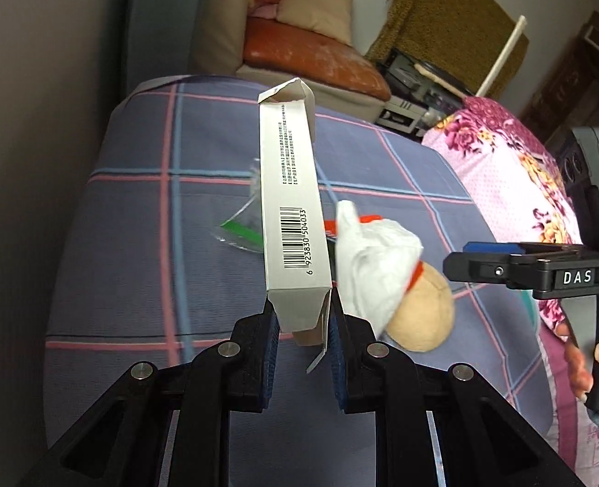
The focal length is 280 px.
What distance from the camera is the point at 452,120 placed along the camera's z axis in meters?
0.74

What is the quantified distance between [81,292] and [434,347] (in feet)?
1.00

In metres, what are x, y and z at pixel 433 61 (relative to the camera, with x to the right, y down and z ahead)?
(0.870, -1.160, 1.399)

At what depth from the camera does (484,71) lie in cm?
145.1

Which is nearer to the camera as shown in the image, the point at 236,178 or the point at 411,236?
the point at 411,236

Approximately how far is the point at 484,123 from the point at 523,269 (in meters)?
0.84

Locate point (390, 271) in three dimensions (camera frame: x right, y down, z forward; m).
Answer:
(0.068, 0.022, 0.204)

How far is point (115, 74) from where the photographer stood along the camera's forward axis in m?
0.52

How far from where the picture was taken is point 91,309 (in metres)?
0.16

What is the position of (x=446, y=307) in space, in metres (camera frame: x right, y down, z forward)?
(0.139, 0.063, 0.241)

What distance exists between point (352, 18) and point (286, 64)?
32.74 inches

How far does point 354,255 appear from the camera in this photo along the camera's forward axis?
0.670 feet

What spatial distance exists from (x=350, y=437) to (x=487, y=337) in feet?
0.74

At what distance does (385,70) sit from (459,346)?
1826mm

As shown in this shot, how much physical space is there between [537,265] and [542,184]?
2.532 ft

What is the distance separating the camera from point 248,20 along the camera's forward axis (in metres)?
0.89

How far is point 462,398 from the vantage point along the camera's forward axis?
5.6 cm

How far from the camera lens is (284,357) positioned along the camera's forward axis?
19.6 cm

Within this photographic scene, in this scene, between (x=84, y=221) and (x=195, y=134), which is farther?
(x=195, y=134)

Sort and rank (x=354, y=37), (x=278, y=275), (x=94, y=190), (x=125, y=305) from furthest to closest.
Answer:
1. (x=354, y=37)
2. (x=94, y=190)
3. (x=125, y=305)
4. (x=278, y=275)

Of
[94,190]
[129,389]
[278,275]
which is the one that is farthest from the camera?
[94,190]

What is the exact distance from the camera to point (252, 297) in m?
0.21

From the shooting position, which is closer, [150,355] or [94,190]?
[150,355]
